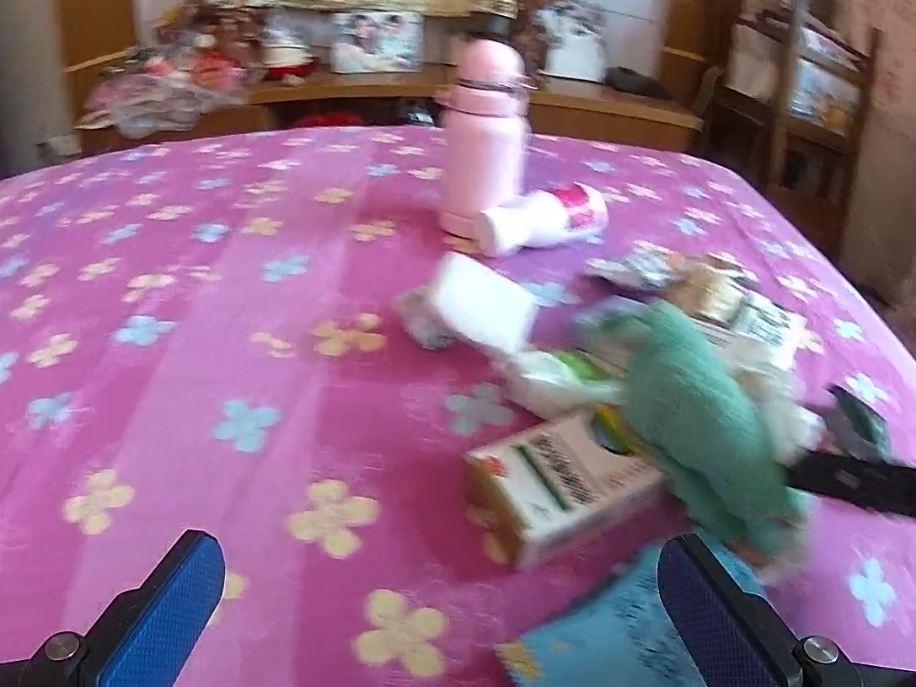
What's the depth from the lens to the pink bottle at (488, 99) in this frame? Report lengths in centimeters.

The depth is 35.1cm.

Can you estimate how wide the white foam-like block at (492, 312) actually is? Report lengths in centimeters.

Looks like 4.3cm.

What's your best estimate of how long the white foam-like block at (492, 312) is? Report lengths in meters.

That's around 0.064m.

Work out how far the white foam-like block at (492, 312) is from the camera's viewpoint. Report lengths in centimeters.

That's 28.7cm.

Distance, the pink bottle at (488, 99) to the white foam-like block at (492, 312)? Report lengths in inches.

I'd say 7.6in.

